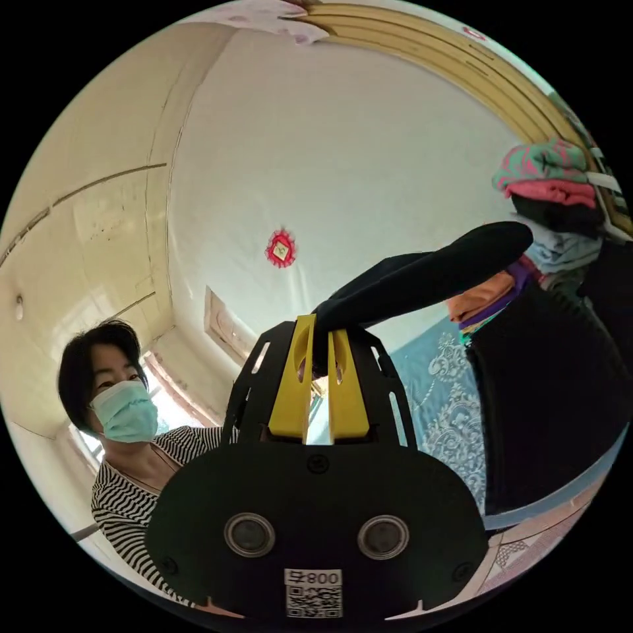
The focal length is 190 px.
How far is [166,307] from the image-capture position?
11.118 ft

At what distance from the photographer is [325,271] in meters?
1.314

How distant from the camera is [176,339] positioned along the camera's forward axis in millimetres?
3801

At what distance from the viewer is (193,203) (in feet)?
5.237

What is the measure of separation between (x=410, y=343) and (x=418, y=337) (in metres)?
0.080

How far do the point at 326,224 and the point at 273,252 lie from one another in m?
0.532

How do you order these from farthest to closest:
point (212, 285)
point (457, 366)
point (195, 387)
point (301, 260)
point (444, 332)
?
point (195, 387) > point (212, 285) > point (301, 260) > point (444, 332) > point (457, 366)

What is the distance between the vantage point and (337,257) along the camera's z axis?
120.7 centimetres

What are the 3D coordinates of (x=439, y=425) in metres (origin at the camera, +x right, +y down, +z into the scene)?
(0.484, 0.414, 0.581)

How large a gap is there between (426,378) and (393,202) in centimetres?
98.8

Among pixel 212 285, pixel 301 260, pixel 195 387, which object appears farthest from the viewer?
pixel 195 387

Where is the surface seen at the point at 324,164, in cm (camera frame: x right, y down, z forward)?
(3.4, -97.7, 90.7)

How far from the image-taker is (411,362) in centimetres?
110.1

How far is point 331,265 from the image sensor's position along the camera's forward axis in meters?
1.264

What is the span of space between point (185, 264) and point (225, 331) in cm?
128.8

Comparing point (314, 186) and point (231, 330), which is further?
point (231, 330)

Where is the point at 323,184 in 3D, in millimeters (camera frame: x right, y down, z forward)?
(30, -868, 983)

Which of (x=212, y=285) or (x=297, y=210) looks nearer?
(x=297, y=210)

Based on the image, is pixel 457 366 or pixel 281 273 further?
pixel 281 273

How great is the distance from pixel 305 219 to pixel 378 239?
51.8 cm

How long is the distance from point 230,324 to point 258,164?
224.9cm

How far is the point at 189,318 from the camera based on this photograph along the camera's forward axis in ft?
10.605

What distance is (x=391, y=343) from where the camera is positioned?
1356 millimetres
